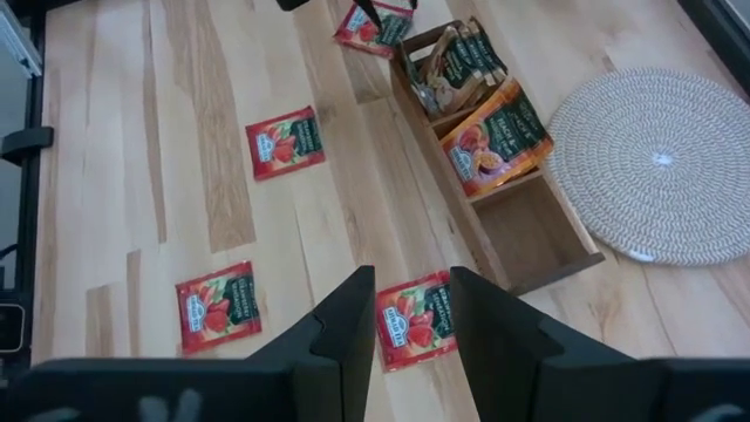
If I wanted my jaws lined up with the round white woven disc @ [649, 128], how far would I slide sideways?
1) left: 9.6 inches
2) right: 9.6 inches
2
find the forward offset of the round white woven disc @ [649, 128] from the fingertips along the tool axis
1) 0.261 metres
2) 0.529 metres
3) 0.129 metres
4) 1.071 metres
1
